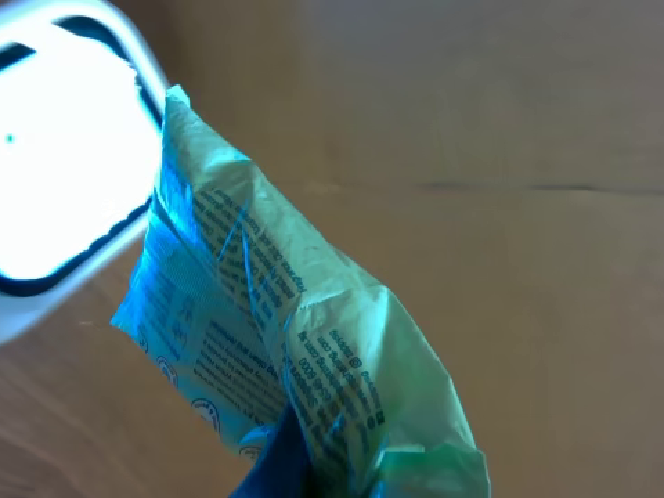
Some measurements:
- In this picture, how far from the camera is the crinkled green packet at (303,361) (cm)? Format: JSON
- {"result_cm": 8}
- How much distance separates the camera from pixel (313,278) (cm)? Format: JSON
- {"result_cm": 8}
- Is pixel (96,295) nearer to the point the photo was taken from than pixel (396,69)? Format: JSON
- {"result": false}
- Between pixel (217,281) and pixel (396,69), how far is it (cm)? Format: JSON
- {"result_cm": 16}
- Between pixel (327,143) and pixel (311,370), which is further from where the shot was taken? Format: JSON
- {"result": "pixel (327,143)"}
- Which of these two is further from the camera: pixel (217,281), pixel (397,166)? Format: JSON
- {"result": "pixel (397,166)"}
